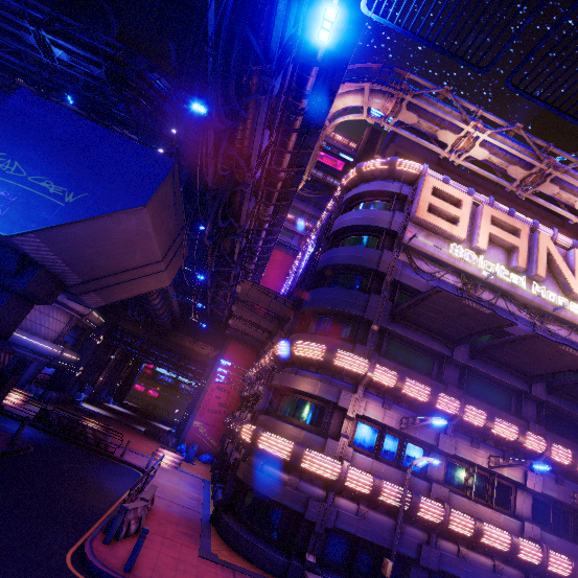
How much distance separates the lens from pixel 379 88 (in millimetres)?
19383

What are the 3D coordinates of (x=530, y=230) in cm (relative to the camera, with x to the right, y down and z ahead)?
(1625, -397, 2214)

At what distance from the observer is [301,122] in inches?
660

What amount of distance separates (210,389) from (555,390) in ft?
100

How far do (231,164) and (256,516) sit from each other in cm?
1584

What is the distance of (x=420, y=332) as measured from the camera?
1844 centimetres

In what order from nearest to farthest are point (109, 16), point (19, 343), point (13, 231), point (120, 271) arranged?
1. point (13, 231)
2. point (120, 271)
3. point (19, 343)
4. point (109, 16)

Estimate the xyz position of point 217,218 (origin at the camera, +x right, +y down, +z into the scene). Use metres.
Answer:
(-3.30, -3.29, 15.53)

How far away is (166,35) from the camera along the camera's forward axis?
69.3 metres

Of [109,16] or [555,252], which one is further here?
[109,16]

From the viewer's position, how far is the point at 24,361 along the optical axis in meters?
31.1

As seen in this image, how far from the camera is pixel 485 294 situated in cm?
1996

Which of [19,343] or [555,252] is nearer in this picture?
[555,252]

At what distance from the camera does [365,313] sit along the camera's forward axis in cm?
1789

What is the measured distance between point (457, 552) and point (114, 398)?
5849cm

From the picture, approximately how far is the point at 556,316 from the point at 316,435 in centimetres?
1621

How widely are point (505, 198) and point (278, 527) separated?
27748mm

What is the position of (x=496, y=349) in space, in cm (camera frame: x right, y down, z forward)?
(1058, 306, 1696)

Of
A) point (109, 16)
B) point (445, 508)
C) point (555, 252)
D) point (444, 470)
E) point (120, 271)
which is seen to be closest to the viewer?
point (445, 508)

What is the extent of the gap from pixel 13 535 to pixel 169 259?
1406 cm

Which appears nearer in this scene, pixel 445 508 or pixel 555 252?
pixel 445 508

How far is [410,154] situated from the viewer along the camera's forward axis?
81.4 feet

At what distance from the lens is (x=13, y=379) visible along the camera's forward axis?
52.4ft
